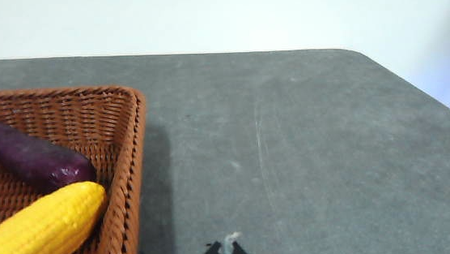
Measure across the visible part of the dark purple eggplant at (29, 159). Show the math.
True size ≈ 3.9 cm
Edge pixels: (22, 179), (39, 138)
Apparent size = √((39 - 22)² + (179 - 138)²) = 44 px
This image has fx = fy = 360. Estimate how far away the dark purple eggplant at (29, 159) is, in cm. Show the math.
Distance = focal length · true size / apparent size = 360 · 3.9 / 44 = 31.9 cm
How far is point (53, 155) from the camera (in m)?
0.297
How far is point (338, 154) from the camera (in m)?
0.413
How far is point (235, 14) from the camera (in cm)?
68.4
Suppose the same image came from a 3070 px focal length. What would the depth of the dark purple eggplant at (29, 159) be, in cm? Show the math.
Distance = focal length · true size / apparent size = 3070 · 3.9 / 44 = 272.1 cm
